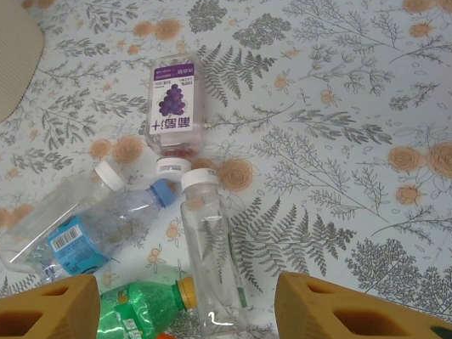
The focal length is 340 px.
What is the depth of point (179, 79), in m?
0.41
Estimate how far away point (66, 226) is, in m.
0.35
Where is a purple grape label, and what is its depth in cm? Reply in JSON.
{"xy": [179, 70], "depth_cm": 40.9}
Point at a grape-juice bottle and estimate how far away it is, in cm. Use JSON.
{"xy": [173, 134], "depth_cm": 38.3}
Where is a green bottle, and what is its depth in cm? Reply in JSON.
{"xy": [138, 311], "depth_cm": 31.6}
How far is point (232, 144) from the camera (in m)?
0.40
